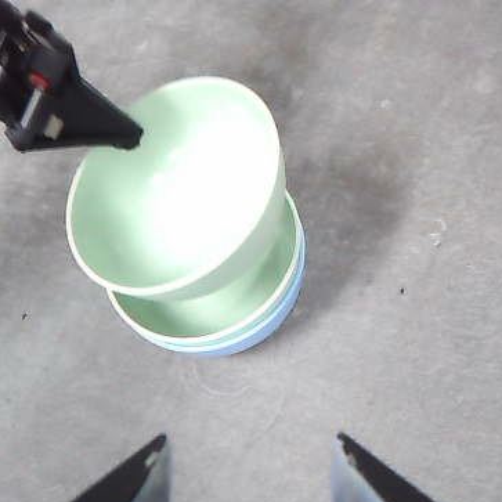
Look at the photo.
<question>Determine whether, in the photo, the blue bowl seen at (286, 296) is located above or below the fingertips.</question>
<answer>above</answer>
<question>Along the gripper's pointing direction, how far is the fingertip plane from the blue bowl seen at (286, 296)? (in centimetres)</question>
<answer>25.9 cm</answer>
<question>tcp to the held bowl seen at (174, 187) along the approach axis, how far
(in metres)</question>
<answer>0.291 m</answer>
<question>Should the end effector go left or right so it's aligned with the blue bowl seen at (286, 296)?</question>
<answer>right</answer>
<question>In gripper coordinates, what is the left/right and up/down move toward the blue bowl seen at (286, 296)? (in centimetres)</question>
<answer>2.2 cm right, 5.0 cm down</answer>
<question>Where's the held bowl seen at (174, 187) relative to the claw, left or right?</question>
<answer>left</answer>
